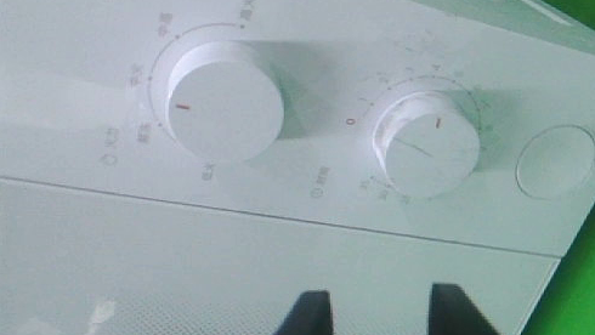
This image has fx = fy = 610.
A gripper closing on the small round white button @ (556,160) needs an opening of about 1.3 in.
